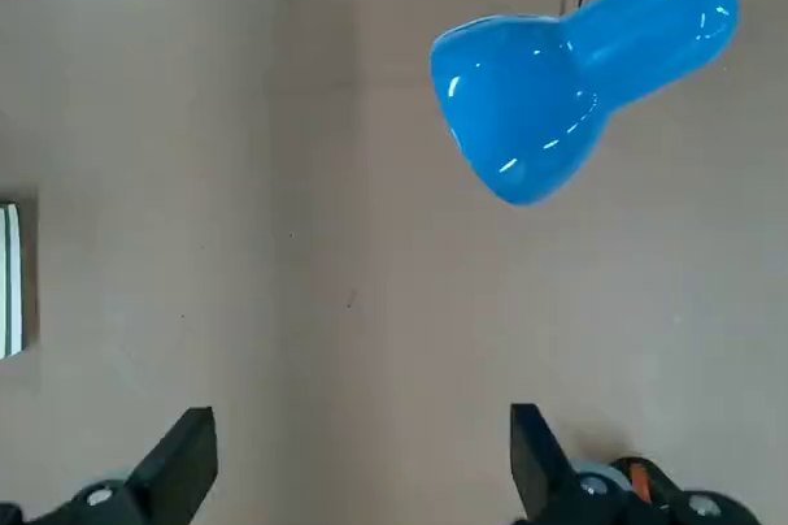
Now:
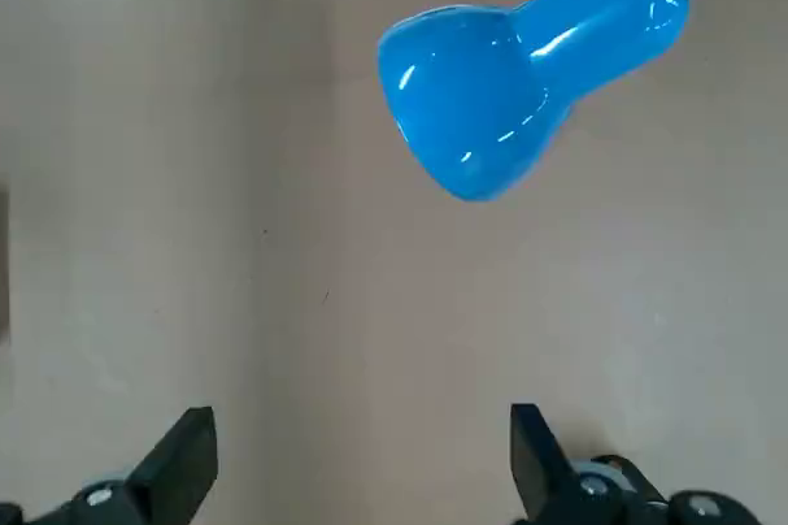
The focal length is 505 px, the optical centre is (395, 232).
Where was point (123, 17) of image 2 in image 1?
[152, 24]
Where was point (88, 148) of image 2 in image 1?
[117, 153]
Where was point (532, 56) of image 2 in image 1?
[580, 65]
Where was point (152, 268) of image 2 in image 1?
[178, 271]
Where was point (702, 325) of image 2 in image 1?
[724, 329]
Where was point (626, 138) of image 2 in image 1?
[647, 143]
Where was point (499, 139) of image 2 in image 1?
[544, 147]
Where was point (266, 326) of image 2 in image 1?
[291, 329]
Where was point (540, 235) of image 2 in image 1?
[563, 240]
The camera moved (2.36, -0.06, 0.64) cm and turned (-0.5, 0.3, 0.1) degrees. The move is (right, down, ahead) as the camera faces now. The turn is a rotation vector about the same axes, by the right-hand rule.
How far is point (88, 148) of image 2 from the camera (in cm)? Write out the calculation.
Same point in image 1: (117, 153)
Lens distortion: small
Without the rotation = (117, 153) rotated by (0.5, -0.3, -0.1) degrees = (113, 149)
Parallax in x = 113 - 88 = 25 px
Pixels from centre = 113 - 395 = -282 px
Depth = (focal length × move right - pixels from centre × move ahead) / parallax = (505 × 2.36 - (-282) × 0.64) / 25 = (1191.8 - (-180.48)) / 25 = 1372.28 / 25 = 54.9 cm
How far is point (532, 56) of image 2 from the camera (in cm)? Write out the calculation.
Same point in image 1: (580, 65)
Lens distortion: small
Without the rotation = (580, 65) rotated by (0.5, -0.3, -0.1) degrees = (577, 60)
Parallax in x = 577 - 532 = 45 px
Pixels from centre = 577 - 395 = 182 px
Depth = (focal length × move right - pixels from centre × move ahead) / parallax = (505 × 2.36 - 182 × 0.64) / 45 = (1191.8 - 116.48) / 45 = 1075.32 / 45 = 23.9 cm
